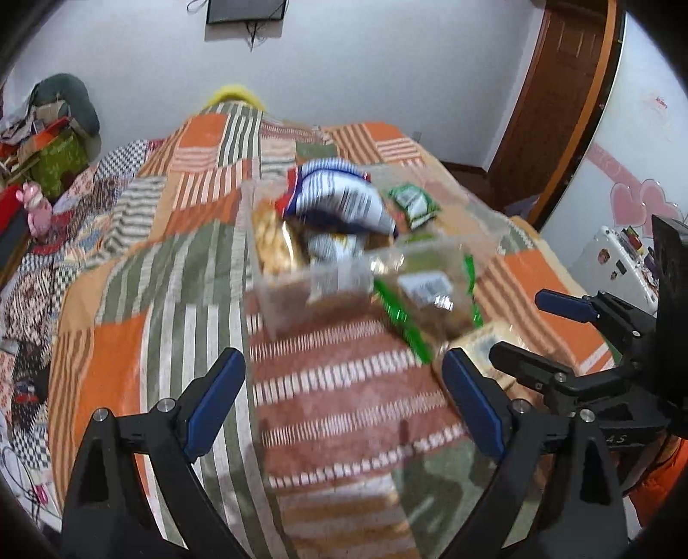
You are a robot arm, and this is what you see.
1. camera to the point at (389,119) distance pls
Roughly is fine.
approximately 1.54 metres
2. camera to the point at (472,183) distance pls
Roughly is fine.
approximately 1.95 metres
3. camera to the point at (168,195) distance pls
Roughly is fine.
approximately 0.43 metres
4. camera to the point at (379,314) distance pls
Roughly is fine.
approximately 0.24 metres
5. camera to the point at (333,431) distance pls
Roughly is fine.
approximately 0.17 metres
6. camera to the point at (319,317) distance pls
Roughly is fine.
approximately 0.22 metres
